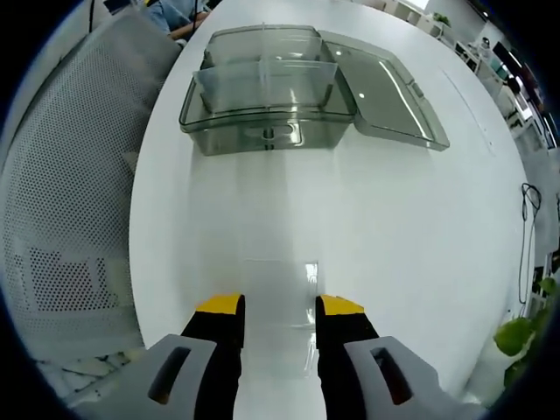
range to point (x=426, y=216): 13.3 cm
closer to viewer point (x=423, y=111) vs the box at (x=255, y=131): the box at (x=255, y=131)
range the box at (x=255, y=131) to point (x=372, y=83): 13.6 cm
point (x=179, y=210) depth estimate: 13.0 cm
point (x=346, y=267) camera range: 12.4 cm
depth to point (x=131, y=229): 12.5 cm
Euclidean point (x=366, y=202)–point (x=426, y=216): 6.9 cm
